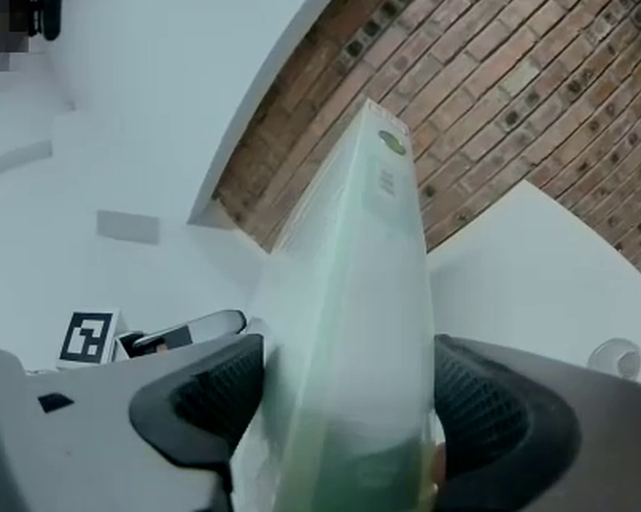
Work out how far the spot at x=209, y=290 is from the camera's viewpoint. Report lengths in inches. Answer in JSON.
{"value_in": 33.2}
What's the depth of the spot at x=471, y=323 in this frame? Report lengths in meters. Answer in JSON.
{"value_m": 0.421}
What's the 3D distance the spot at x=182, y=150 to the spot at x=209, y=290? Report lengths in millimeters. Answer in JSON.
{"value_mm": 487}
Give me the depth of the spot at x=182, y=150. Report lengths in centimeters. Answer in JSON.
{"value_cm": 67.1}
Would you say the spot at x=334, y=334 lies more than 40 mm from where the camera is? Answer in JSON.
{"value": true}
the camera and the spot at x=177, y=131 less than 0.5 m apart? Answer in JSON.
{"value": false}
